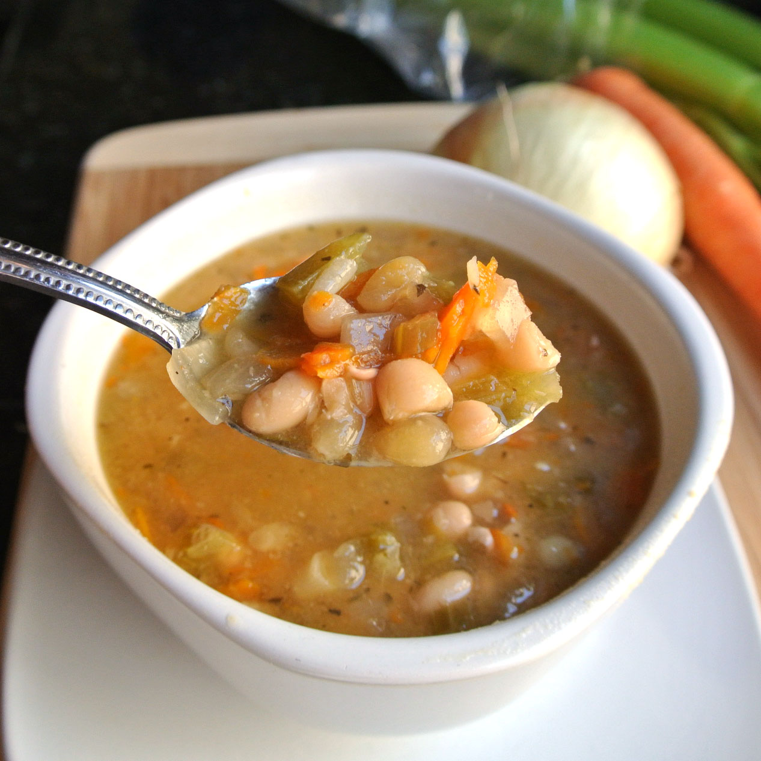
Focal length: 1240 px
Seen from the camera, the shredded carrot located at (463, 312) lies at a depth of 8.9 inches.
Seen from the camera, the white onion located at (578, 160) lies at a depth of 13.2 inches.
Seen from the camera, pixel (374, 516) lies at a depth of 9.7 inches.
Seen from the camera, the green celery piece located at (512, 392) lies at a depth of 9.3 inches.
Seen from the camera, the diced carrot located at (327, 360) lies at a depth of 8.9 inches.
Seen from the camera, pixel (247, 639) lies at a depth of 8.1 inches.
